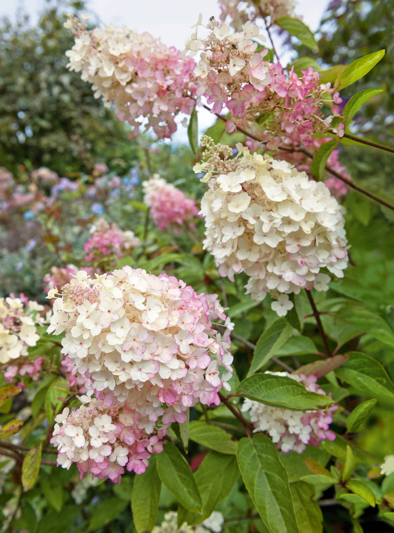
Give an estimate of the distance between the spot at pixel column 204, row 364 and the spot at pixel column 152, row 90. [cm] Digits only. 32.0
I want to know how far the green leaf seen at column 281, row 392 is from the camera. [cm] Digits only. 42.8
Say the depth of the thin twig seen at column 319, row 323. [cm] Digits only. 52.4
